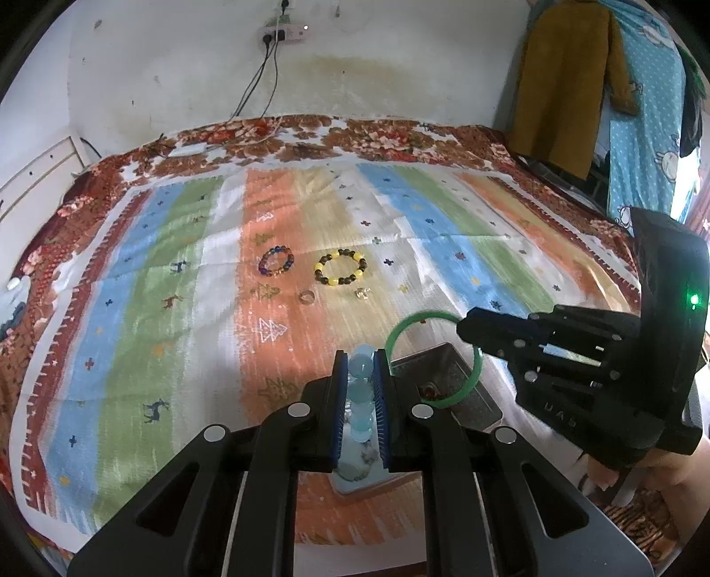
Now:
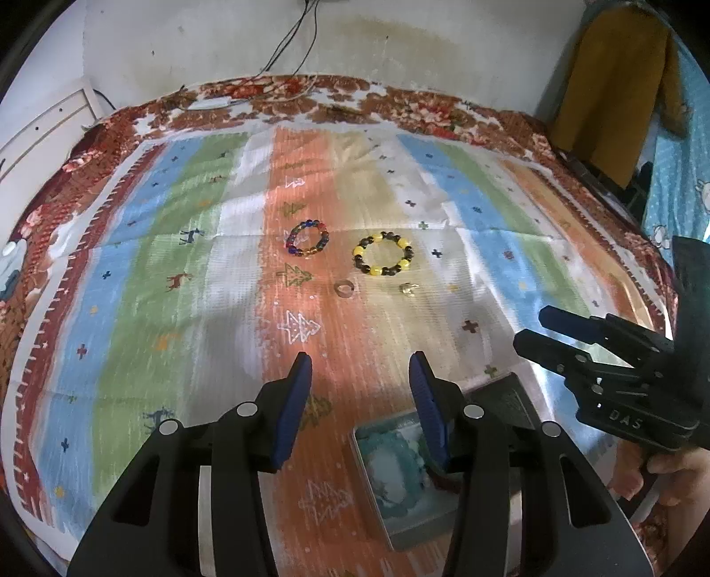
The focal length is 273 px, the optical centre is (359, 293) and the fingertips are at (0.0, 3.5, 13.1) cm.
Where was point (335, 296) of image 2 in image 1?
[299, 304]
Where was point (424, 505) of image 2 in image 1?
[379, 470]
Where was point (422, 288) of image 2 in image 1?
[375, 291]
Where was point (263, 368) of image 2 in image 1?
[241, 362]
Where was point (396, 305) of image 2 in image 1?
[352, 307]
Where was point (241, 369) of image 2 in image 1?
[223, 364]
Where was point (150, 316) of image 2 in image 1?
[148, 331]
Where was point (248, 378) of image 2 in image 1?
[229, 370]
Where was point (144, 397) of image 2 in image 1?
[145, 392]
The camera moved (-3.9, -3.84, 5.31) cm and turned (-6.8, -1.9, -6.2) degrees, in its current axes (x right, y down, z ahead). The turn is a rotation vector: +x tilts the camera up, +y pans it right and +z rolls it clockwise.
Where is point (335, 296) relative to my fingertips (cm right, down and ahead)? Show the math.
In image 1: (299, 304)
Lens distortion: small
With the camera's turn undone = (299, 304) rotated by (6.8, 1.9, 6.2) degrees = (309, 266)
Shift in y = 266 - 296 = -30 px
Pixels from centre = 266 - 293 = -27 px
Depth = (focal length · move down - pixels from centre · move ahead) / shift = (273 · (-3.84) - (-27) · 5.31) / (-30) = (-1048.32 - (-143.37)) / (-30) = -904.95 / (-30) = 30.2 cm
Right of the camera ≈ -2.8 cm
Down from the camera ≈ 0.4 cm
From the fingertips = (right, down, depth) - fingertips = (-2.8, 0.4, 30.2) - (0.0, 3.5, 13.1) = (-2.8, -3.1, 17.1) cm
If I closed now, would that point be between the fingertips? no
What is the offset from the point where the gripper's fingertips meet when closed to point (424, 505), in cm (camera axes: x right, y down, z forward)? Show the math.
In image 1: (379, 470)
Lens distortion: too large to triangulate
Depth ≈ 16.8 cm
Right of the camera ≈ 5.2 cm
Down from the camera ≈ 17.3 cm
From the fingertips = (right, down, depth) - fingertips = (5.2, 17.3, 16.8) - (0.0, 3.5, 13.1) = (5.2, 13.8, 3.7) cm
If I closed now, would that point be between the fingertips? no
